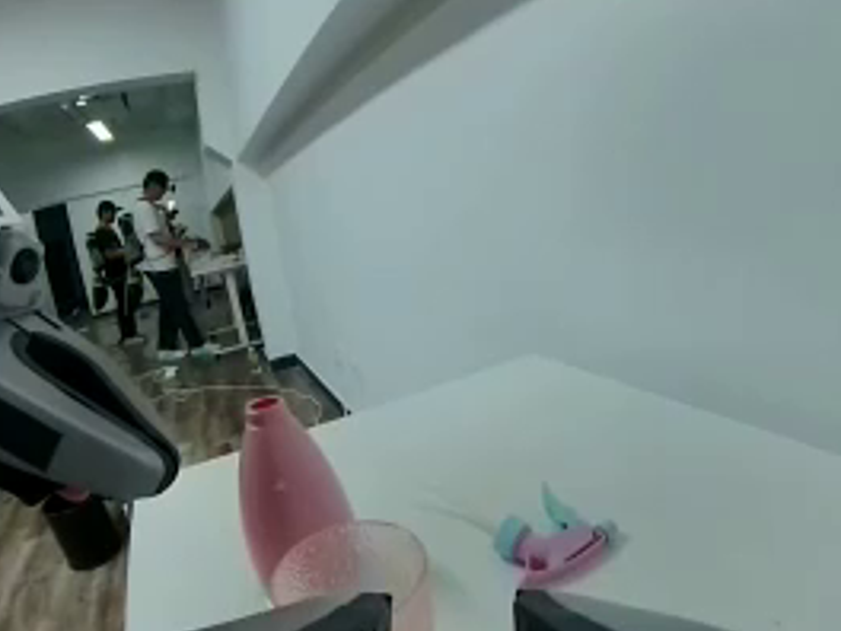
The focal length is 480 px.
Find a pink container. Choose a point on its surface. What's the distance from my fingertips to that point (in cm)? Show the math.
Where the fingertips would meet: pixel (423, 589), depth ≈ 10.7 cm
Pink container: pixel (288, 489), depth ≈ 30.6 cm
Ahead = object depth - fingertip depth = 30.6 - 10.7 = 19.9 cm
Right of the fingertips ≈ -10.3 cm
Down from the fingertips ≈ 3.1 cm
Straight-line distance = √(ahead² + right² + down²) = √(19.9² + (-10.3)² + 3.1²) = 22.6 cm
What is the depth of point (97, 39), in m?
2.35
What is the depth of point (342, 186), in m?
1.68
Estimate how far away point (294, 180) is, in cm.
235.1
